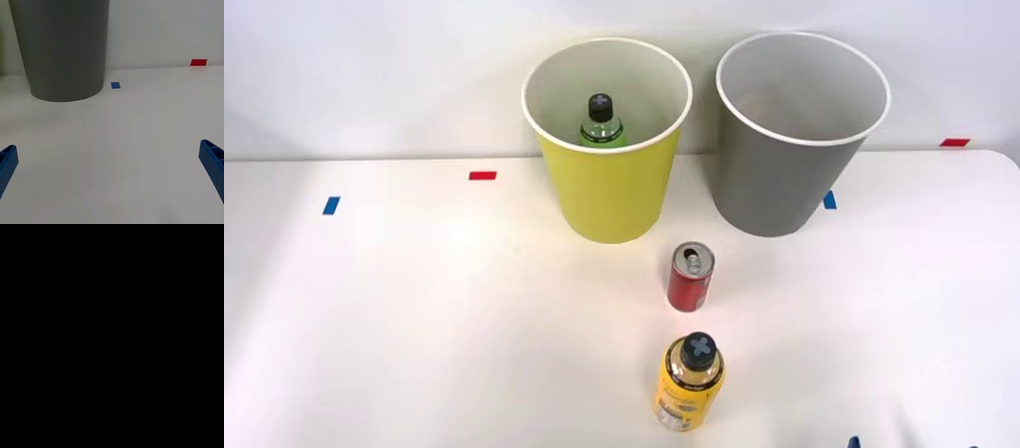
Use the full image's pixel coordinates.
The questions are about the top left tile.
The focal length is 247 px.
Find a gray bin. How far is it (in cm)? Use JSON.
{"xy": [59, 40], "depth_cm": 41.6}
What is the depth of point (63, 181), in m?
0.279
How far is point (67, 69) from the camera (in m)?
0.441
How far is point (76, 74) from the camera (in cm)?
45.2
